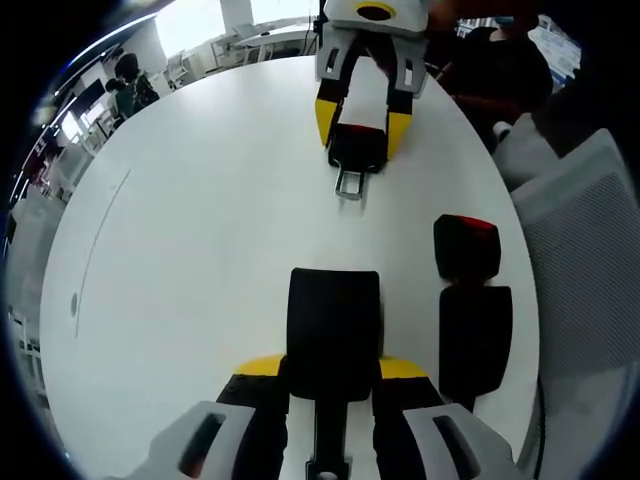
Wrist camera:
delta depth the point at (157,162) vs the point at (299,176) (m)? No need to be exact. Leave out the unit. 0.03
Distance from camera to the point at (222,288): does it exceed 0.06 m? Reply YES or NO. YES
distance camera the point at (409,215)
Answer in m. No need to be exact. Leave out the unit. 0.16
